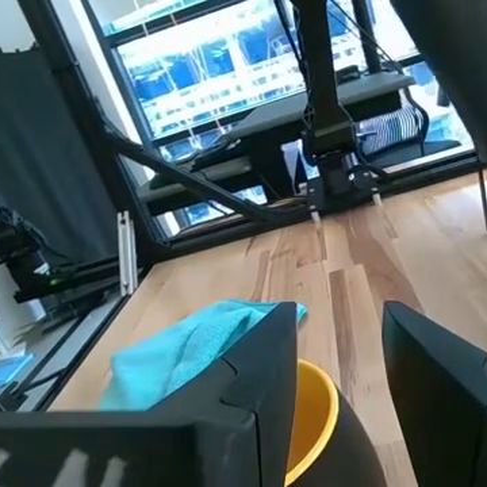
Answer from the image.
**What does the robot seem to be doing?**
Handling a cup at a table, perhaps picking it up or placing it

**Give the lateral move that would center the gripper on the mug at pixel x=309, y=406. No need to be exact. Say it as you would aloud.**
Left: eight millimetres.

**Self-check: in my camera frame, up or down to aim at the mug at pixel x=309, y=406?**
Down.

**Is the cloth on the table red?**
No, it's turquoise.

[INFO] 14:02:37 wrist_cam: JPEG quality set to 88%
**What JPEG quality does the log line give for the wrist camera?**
The log line gives a JPEG quality of 88%.

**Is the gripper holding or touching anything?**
Possibly the dark cup with a yellow inside

